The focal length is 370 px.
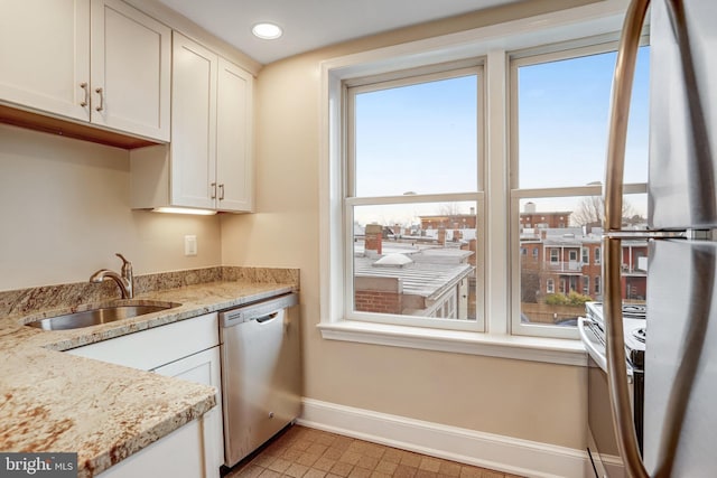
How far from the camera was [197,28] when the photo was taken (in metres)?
2.01

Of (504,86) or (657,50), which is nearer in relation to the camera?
(657,50)

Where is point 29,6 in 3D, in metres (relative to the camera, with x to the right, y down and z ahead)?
(-1.22, -0.86, 1.36)

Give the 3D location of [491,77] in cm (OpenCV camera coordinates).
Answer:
(71, -86, 195)

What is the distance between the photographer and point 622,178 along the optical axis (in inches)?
22.2

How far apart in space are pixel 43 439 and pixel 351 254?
1.89 metres

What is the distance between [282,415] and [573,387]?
1543 mm

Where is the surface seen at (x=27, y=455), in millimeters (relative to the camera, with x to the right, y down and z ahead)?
(-465, 303, 514)

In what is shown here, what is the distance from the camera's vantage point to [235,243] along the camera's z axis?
2.57 metres

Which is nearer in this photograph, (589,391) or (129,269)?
(589,391)

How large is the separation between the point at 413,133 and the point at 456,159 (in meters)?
0.31

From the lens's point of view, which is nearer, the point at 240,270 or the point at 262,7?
the point at 262,7

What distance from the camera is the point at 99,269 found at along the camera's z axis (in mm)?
1887

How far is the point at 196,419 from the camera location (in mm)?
701

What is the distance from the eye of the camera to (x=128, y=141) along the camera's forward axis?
74.7 inches

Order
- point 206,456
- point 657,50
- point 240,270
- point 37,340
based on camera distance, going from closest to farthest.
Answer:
point 657,50 < point 206,456 < point 37,340 < point 240,270

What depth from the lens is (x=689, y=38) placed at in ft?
1.51

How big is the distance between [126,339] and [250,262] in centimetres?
117

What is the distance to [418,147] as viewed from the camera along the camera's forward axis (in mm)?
2217

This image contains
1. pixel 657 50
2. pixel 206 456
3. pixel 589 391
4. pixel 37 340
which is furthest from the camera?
pixel 589 391

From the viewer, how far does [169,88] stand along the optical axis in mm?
1899

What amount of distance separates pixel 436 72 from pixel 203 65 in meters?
1.35

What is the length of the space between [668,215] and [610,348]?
0.22m
